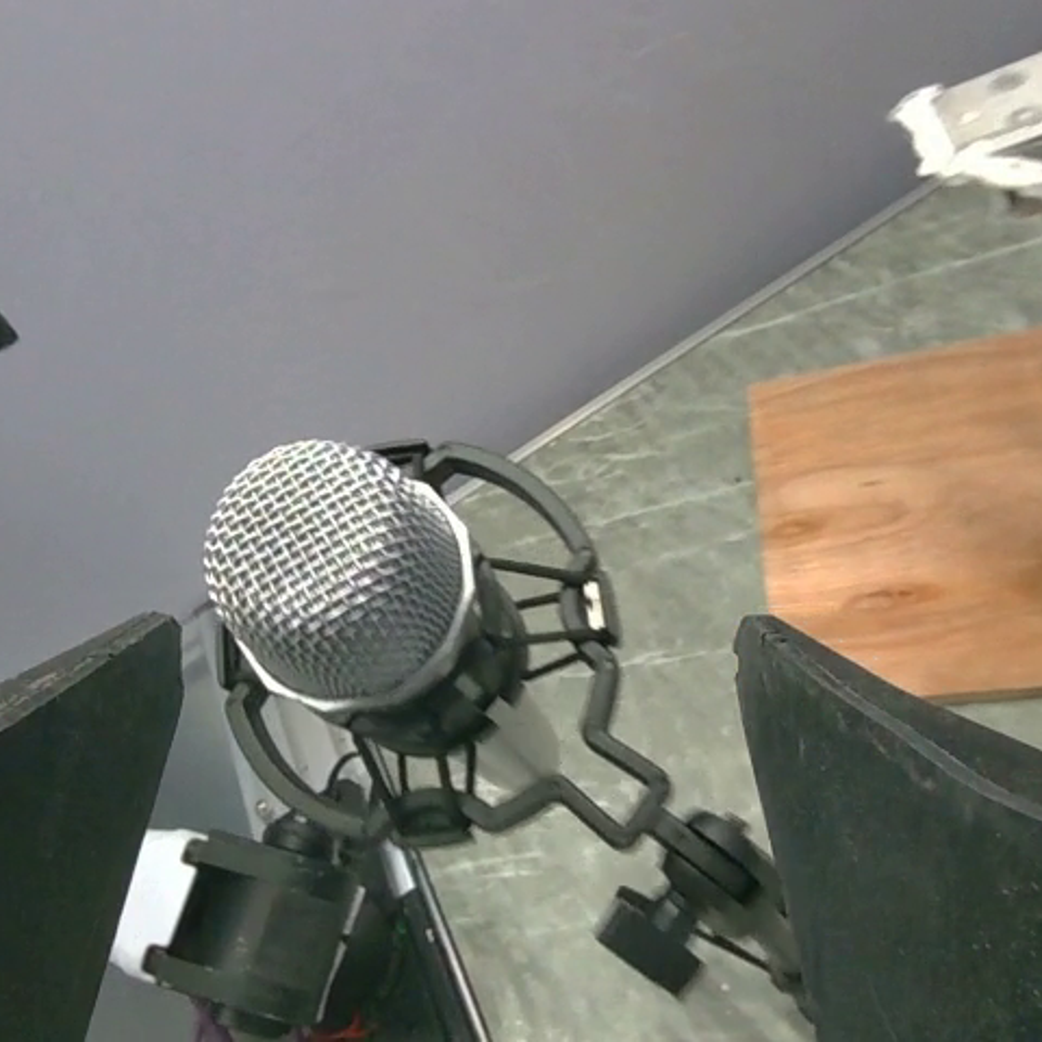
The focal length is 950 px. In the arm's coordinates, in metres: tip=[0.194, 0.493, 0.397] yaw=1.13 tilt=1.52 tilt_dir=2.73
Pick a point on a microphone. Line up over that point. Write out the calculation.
Microphone: at (367, 608)
Going straight down, the gripper lands at: (806, 1011)
Offset right in the picture ≈ -0.019 m
Offset up in the picture ≈ 0.011 m
Picture right, in the arm's axes = (cos(yaw), sin(yaw)) = (cos(1.13), sin(1.13)) = (0.427, 0.904)
Picture up, in the arm's axes = (-sin(yaw), cos(yaw)) = (-0.904, 0.427)
Move = offset right × picture right + offset up × picture up = -0.019 × (0.427, 0.904) + 0.011 × (-0.904, 0.427) = (-0.018, -0.012) m
Target = tip + move = (0.194, 0.493) + (-0.018, -0.012) = (0.176, 0.481) m
Distance to move = √((-0.018)² + (-0.012)²) = 0.022 m
Lined up to begin with (within 0.02 m)? 0.022 ≥ 0.02, so no
